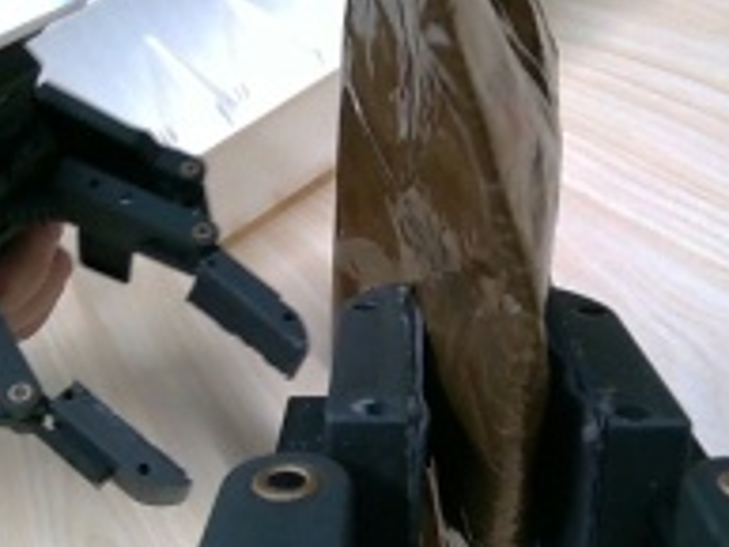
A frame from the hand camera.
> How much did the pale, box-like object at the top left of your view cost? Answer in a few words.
Can't tell from the photo.
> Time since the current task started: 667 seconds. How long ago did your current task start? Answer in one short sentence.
My current task started 667 seconds ago.
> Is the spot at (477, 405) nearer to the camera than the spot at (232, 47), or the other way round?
spot at (477, 405)
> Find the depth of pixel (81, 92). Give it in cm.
45.2
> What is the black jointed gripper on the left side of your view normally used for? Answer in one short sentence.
It is normally used for grasping and holding objects.
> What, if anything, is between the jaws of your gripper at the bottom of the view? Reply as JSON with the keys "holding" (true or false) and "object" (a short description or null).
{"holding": true, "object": "brown item with a shiny, wrinkled, plastic-like wrapping"}
